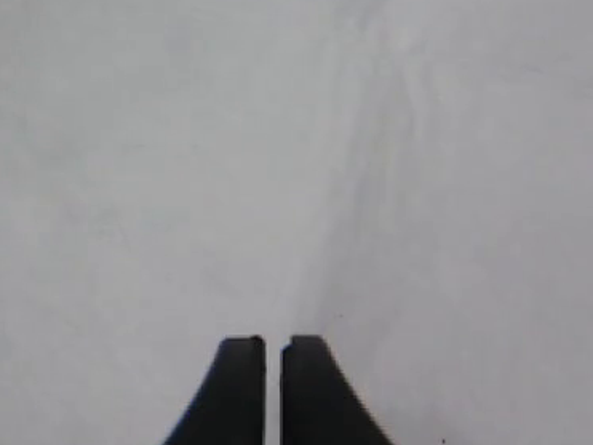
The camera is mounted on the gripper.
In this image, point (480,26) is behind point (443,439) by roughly 9cm.
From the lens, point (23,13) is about 30cm away.
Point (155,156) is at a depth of 26cm.
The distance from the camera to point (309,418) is 9cm.
